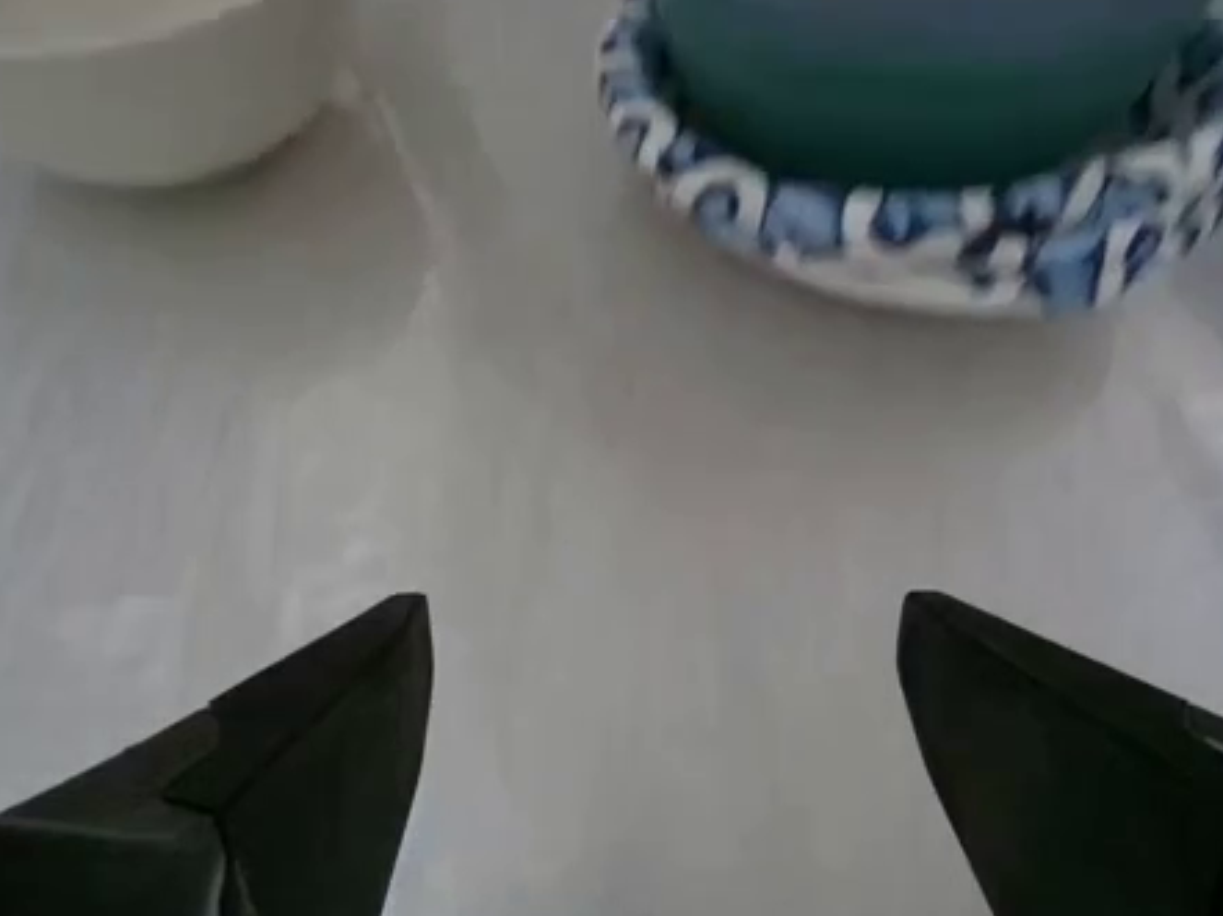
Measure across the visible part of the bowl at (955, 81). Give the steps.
Actual span ≈ 11.8 cm
Edges: (682, 80), (1146, 80)
Apparent span = 1146 - 682 = 464 px
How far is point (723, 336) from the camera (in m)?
0.27
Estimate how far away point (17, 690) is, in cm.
21.2
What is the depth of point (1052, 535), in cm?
23.4
